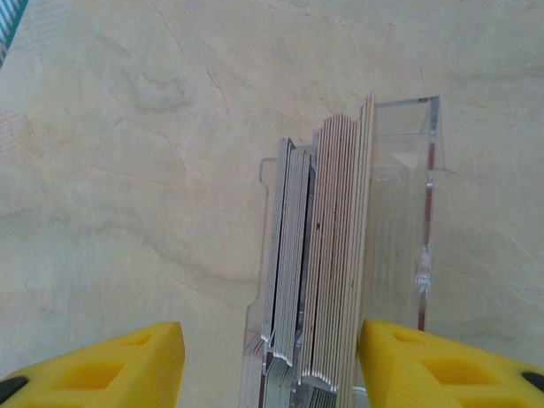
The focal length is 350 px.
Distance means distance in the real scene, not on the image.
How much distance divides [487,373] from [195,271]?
217 millimetres

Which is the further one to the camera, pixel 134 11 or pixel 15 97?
pixel 15 97

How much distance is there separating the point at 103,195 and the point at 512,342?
318mm

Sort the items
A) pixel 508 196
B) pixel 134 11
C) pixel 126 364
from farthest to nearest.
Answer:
pixel 134 11 > pixel 508 196 > pixel 126 364

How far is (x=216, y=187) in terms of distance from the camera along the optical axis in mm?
258

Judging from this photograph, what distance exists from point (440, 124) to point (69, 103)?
0.35 meters

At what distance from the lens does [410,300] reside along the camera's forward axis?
188 millimetres

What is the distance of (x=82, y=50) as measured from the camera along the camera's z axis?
35.9cm

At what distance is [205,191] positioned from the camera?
262 millimetres

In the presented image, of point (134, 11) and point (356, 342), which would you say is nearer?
point (356, 342)

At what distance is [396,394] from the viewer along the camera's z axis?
0.224ft

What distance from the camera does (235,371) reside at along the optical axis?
0.23 metres

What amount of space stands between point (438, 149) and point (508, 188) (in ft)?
0.13

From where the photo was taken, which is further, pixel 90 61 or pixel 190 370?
pixel 90 61

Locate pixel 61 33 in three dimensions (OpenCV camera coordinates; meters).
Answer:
(-0.235, -0.191, 0.382)

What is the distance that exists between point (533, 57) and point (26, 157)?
1.511 ft

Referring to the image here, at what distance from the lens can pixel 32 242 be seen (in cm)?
36.1

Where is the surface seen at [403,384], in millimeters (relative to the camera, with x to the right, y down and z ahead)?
(25, 34, 65)

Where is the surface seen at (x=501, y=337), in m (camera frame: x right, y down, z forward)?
(0.111, 0.065, 0.168)

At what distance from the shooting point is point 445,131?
19.1cm

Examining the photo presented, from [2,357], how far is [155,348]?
416mm

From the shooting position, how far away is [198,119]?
0.27 metres

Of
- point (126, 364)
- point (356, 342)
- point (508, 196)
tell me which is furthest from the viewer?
point (508, 196)
